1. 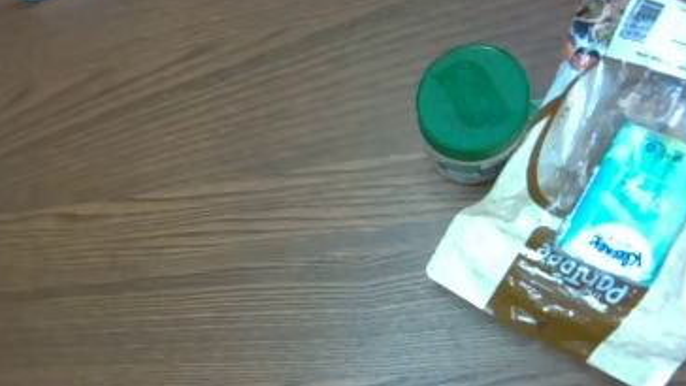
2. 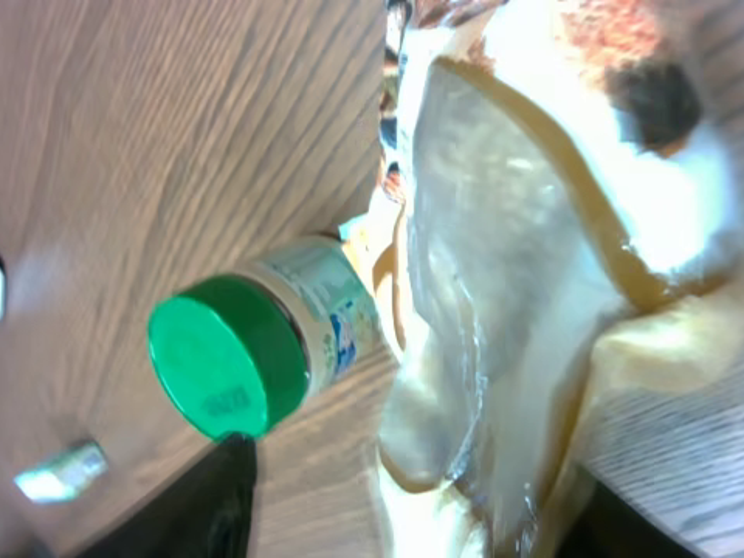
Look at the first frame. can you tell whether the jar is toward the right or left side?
Right

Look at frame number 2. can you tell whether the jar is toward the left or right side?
Left

